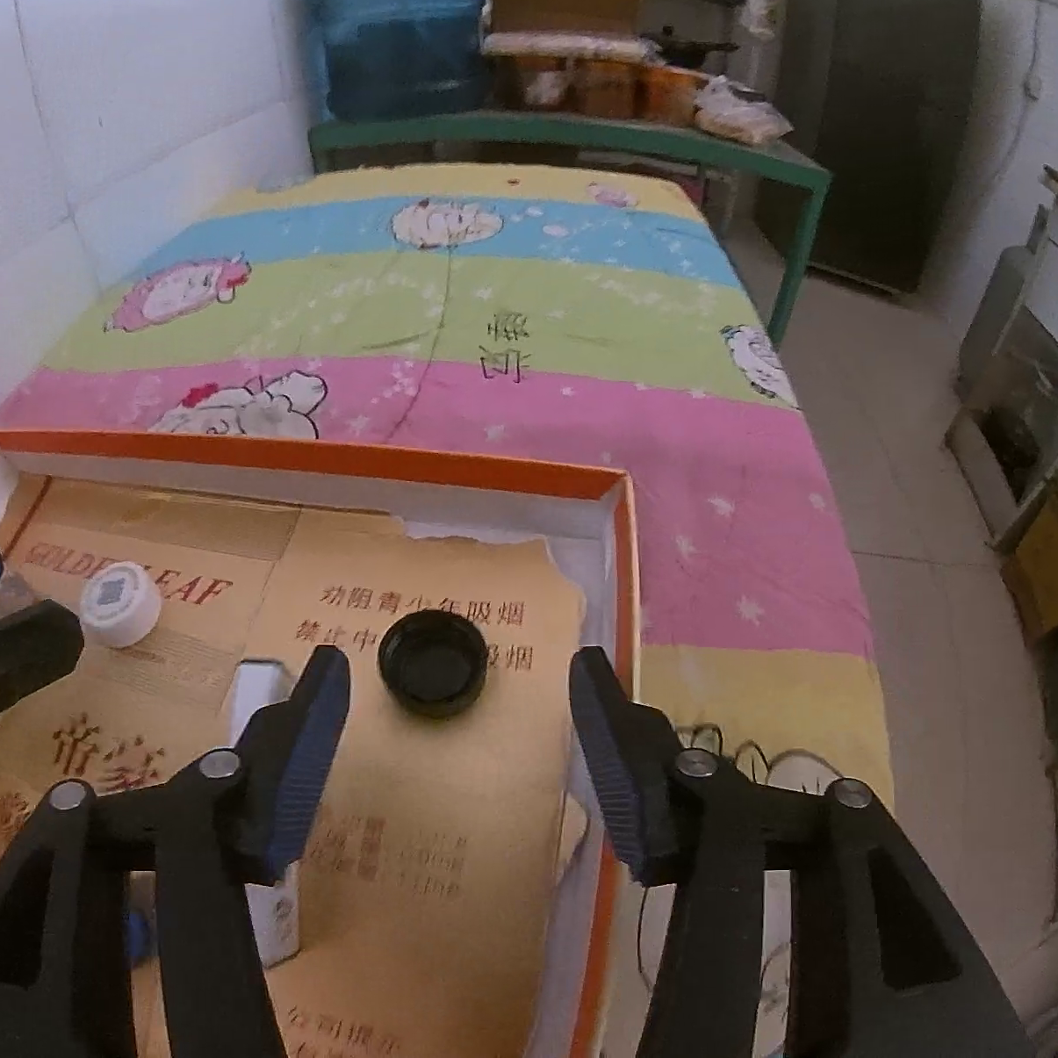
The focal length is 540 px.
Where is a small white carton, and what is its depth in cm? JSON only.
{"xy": [276, 921], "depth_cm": 9.5}
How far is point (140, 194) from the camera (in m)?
0.382
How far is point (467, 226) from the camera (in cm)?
36.1
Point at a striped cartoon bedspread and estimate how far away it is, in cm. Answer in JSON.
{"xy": [473, 339], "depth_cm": 26.2}
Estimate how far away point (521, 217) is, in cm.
37.1
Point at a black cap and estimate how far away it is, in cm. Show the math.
Location: (432, 670)
Endpoints: (378, 649), (485, 678)
Apparent size = sqrt((485 - 378)^2 + (678 - 649)^2) = 111 px
Physical size ≈ 3.0 cm
Depth = focal length * physical size / apparent size = 540 * 3.0 / 111 = 14.6 cm
